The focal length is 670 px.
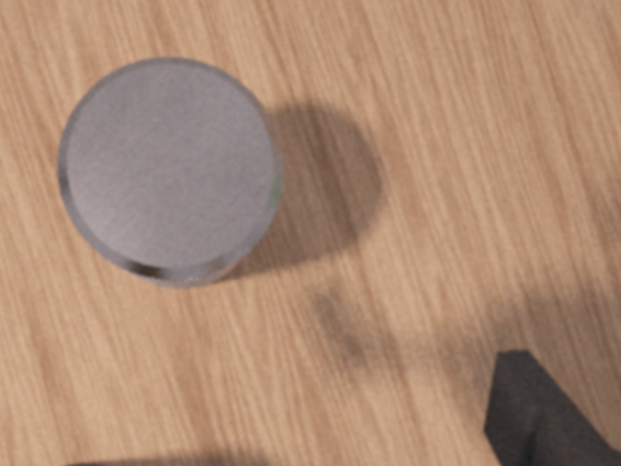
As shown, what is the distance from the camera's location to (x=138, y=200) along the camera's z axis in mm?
211

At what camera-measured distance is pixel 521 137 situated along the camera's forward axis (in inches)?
14.02

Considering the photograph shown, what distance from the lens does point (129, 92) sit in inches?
8.45

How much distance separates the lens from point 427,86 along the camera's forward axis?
351 millimetres

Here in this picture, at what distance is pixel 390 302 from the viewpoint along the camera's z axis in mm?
335

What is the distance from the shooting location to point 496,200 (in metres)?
0.350

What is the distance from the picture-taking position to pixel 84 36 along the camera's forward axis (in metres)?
0.324
